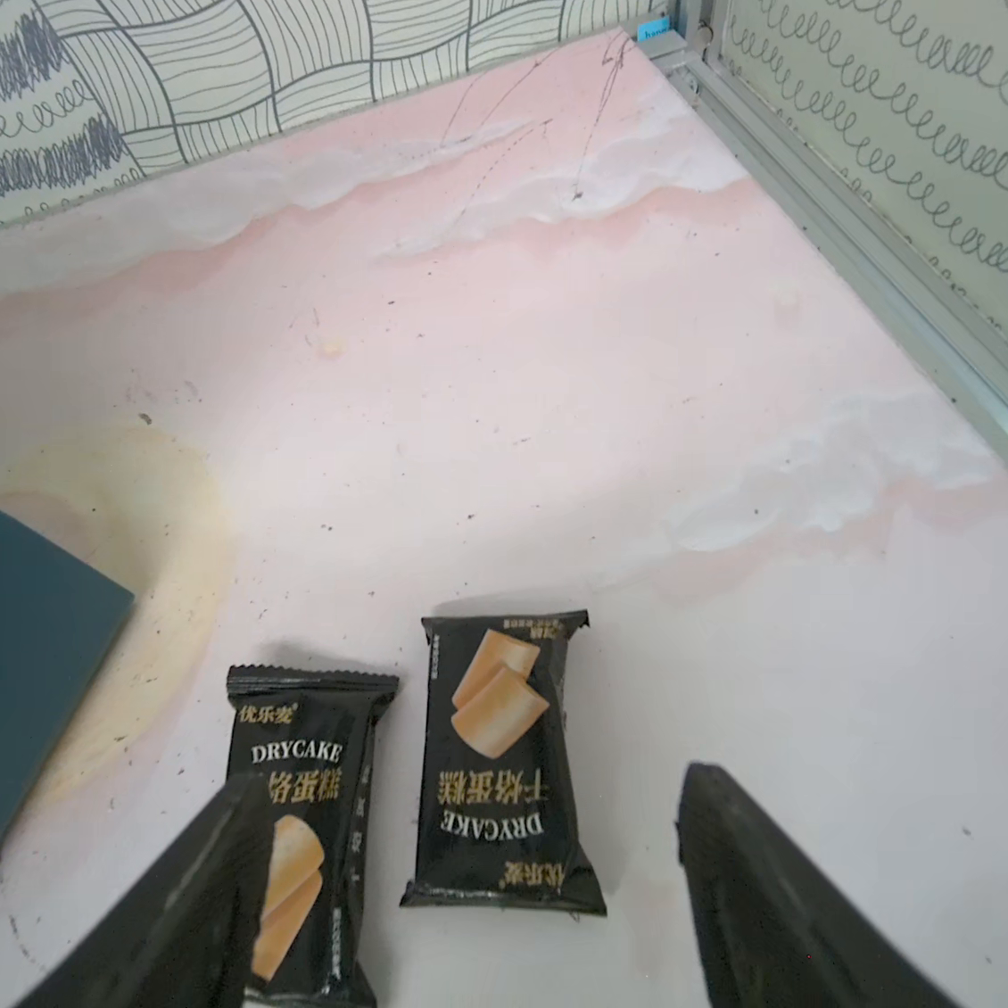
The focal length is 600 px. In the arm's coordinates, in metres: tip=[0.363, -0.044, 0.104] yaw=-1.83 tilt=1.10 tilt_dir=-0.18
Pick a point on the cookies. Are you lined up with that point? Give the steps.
Cookies: pixel (497, 764)
Where the gripper would land, going straight down: (514, 854)
Error right in the image ~ -0.004 m
Error up in the image ~ 0.021 m
Image right, in the arm's axes = (cos(yaw), sin(yaw)) = (cos(-1.83), sin(-1.83)) = (-0.256, -0.967)
Image up, in the arm's axes = (-sin(yaw), cos(yaw)) = (0.967, -0.256)
Move = error right * image right + error up * image up = -0.004 * (-0.256, -0.967) + 0.021 * (0.967, -0.256) = (0.021, -0.002) m
Goal = tip + move = (0.363, -0.044) + (0.021, -0.002) = (0.384, -0.046) m
Distance to move = sqrt(0.021**2 + (-0.002)**2) = 0.021 m
Lined up (within 0.02 m)? 0.021 >= 0.02, so no
